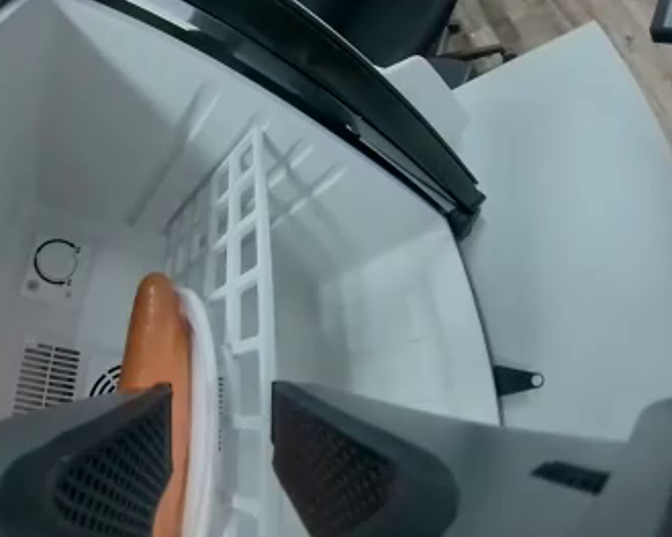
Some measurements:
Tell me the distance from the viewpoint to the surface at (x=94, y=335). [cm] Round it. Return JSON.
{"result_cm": 21}
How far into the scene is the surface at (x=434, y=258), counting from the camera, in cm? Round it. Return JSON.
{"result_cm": 36}
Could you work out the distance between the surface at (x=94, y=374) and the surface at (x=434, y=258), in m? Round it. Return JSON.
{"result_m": 0.36}
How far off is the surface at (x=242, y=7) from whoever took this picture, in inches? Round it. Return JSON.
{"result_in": 5}
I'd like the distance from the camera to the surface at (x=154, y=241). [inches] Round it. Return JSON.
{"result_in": 11}
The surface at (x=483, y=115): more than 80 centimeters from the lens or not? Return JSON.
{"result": false}
